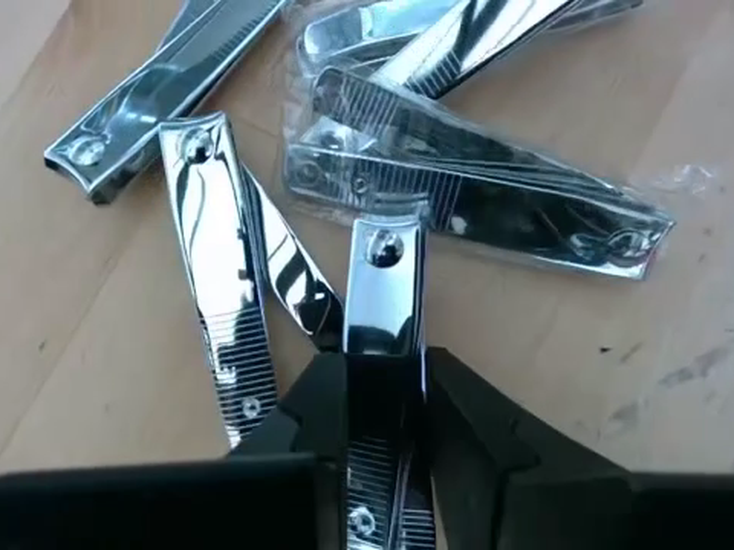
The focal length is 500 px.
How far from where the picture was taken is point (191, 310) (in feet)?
0.276

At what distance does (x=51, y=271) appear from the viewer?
0.272 feet

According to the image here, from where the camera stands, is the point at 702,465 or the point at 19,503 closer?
the point at 19,503

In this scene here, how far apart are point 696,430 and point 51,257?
4.48 inches

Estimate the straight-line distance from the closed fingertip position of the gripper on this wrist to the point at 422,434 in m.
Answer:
0.025

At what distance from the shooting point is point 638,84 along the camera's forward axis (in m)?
0.084

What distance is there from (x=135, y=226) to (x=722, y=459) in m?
0.107

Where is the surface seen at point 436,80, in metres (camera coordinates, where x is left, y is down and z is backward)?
(-0.012, -0.033, -0.086)

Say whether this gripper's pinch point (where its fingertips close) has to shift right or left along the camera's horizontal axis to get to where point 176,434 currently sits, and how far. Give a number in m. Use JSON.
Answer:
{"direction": "left", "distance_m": 0.038}

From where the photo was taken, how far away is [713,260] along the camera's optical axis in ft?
0.276

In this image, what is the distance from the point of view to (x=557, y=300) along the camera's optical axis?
0.085 meters

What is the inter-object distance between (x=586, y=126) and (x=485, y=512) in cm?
6.3

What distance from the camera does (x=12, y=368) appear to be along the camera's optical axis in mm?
83

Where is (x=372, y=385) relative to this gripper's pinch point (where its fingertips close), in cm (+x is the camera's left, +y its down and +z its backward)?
(0.4, -0.2, 2.8)

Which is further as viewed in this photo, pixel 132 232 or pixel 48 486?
pixel 132 232

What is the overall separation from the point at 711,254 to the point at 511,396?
0.040 metres

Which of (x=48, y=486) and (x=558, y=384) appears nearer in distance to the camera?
(x=48, y=486)

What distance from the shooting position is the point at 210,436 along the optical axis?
0.084 m

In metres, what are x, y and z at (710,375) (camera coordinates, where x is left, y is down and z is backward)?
(-0.057, 0.017, -0.085)

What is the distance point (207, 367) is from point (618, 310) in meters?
0.071

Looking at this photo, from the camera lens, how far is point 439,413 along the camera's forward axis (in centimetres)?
8.1

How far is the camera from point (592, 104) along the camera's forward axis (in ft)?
0.279

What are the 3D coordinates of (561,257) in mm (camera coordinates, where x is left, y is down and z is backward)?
(-33, -3, -85)

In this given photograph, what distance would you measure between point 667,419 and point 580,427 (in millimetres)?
15
